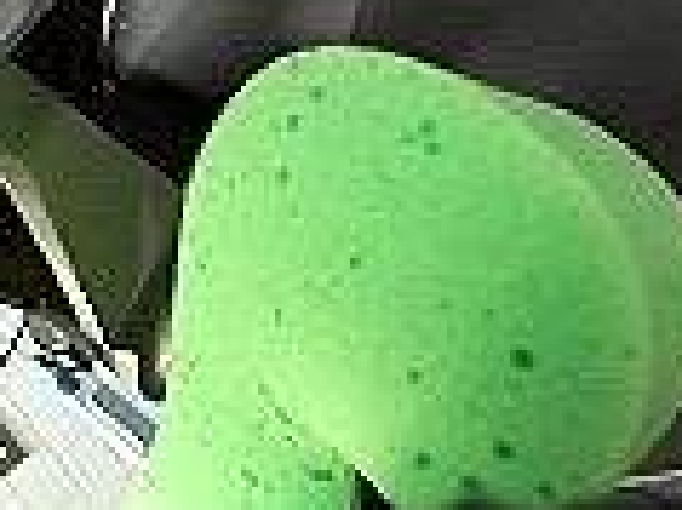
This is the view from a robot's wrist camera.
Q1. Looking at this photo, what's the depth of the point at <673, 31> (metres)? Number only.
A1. 0.168

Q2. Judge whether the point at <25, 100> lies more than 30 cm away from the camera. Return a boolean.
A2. False

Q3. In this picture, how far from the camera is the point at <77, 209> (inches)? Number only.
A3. 6.8

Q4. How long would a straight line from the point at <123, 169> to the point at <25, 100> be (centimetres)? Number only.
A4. 4.0

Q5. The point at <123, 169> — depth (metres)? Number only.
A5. 0.182

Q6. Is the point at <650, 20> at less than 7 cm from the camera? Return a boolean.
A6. False

